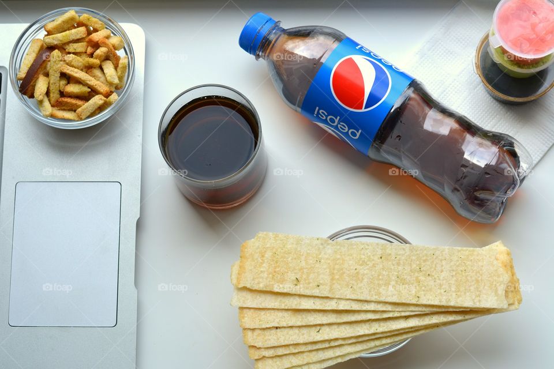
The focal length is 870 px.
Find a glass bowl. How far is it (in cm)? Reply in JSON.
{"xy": [379, 238], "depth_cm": 62.6}
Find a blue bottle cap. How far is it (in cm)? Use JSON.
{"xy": [255, 31], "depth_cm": 61.5}
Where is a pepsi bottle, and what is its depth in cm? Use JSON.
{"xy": [389, 114], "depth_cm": 60.8}
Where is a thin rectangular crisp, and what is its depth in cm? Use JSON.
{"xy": [375, 272], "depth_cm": 58.7}
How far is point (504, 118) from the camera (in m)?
0.64
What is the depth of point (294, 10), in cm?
65.7
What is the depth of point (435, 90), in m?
0.65
